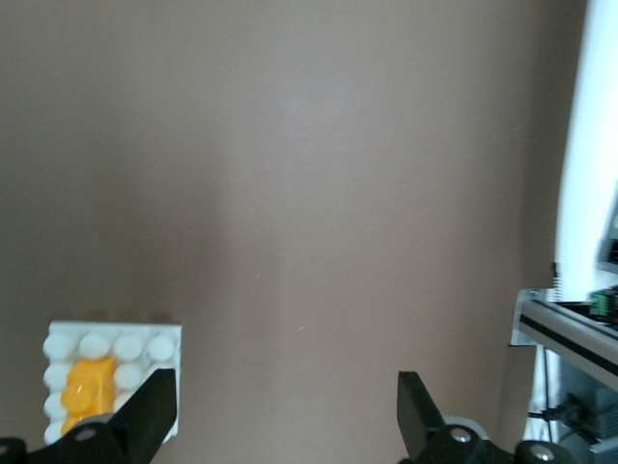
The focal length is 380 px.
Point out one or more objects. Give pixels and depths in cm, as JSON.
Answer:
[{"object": "metal frame rail", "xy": [565, 329], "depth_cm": 38.7}, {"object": "yellow block", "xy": [88, 383], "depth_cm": 34.2}]

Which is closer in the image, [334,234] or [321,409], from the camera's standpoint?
[334,234]

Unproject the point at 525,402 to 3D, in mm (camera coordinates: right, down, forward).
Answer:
(279, 217, 483)

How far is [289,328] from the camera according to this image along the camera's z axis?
0.42 metres

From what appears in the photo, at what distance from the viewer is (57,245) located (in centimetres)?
37.1

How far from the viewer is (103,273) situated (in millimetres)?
382

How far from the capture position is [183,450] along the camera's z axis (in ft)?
1.41

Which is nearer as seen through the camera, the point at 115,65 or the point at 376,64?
the point at 115,65

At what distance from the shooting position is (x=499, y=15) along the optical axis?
0.40m

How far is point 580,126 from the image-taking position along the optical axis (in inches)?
16.85

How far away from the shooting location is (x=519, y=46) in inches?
15.91

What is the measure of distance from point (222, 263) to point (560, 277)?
1.334 ft

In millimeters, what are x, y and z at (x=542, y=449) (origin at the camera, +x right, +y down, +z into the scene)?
(59, 54, 94)

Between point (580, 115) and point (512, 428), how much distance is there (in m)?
0.40

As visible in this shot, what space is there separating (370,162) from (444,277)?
0.16m

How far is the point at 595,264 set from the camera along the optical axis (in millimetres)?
462

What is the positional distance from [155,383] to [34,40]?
366 millimetres

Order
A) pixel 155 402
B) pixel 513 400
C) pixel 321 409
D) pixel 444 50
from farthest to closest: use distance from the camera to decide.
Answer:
pixel 513 400
pixel 321 409
pixel 444 50
pixel 155 402
